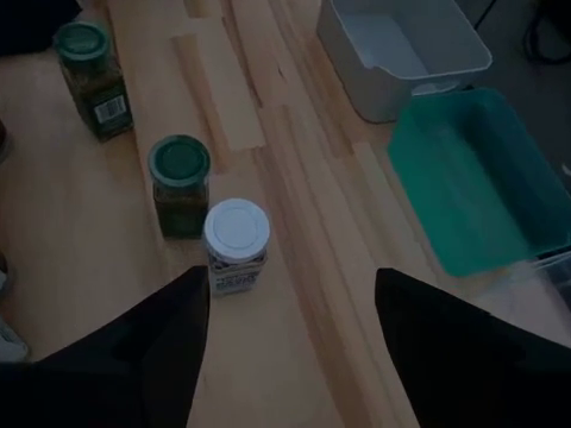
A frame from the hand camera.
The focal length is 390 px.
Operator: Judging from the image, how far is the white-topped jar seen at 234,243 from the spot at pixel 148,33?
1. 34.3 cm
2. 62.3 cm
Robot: 1.
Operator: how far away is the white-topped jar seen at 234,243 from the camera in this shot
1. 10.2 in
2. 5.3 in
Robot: 1.
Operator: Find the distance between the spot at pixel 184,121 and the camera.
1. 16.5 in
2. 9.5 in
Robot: 1.
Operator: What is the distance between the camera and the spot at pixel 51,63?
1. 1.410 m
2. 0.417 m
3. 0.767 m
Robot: 2.
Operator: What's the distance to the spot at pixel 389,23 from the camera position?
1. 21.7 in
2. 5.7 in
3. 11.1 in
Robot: 1.
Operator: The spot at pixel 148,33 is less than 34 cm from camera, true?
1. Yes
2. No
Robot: 2.
